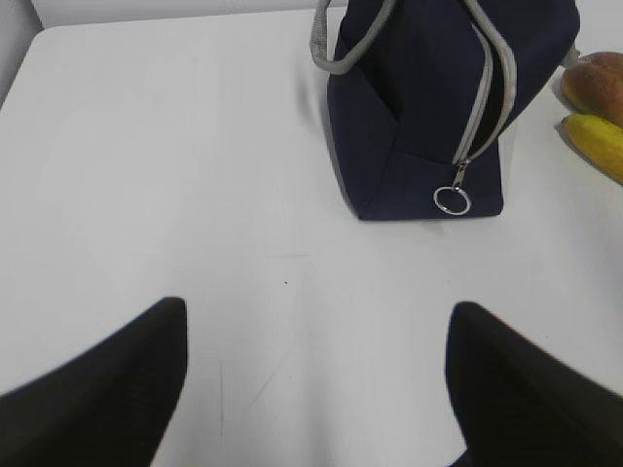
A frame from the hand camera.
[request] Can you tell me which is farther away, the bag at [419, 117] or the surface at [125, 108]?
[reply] That would be the surface at [125, 108].
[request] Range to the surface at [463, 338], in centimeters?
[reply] 10.9 centimeters, roughly.
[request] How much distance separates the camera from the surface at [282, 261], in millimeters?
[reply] Approximately 421 millimeters.
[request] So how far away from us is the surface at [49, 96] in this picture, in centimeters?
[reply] I'd say 59.2 centimeters.
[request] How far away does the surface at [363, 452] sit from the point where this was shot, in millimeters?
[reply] It's 319 millimeters away.
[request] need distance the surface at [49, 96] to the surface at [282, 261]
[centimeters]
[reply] Somewhere around 38.9 centimeters.
